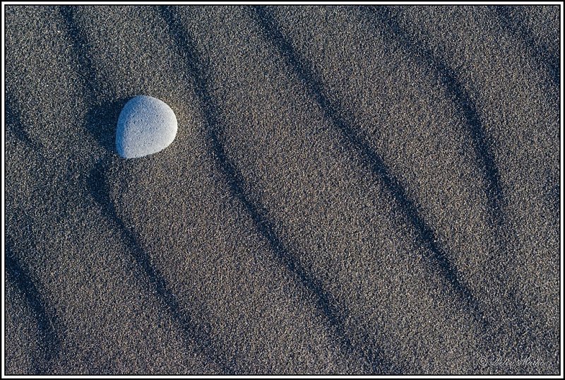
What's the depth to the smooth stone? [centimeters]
32.7 cm
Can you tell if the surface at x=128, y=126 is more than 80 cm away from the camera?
no
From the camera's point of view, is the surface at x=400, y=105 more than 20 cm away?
yes
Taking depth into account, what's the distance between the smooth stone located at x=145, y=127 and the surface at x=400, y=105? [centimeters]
16.9 cm
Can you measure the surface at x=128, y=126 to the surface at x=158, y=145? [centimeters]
2.3 cm
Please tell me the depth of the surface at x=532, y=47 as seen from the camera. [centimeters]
33.8 cm
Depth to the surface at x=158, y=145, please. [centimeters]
32.9 cm
